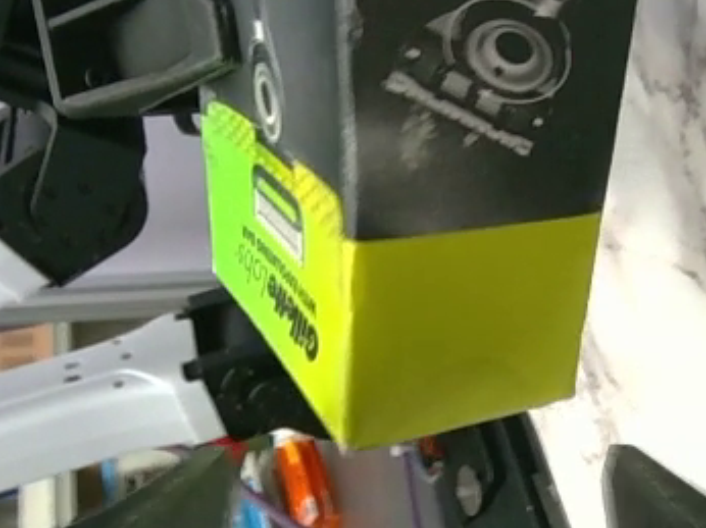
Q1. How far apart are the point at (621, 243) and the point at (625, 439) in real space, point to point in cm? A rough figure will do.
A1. 8 cm

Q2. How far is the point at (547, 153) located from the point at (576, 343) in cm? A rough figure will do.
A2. 4 cm

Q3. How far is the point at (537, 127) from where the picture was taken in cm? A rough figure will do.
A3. 14 cm

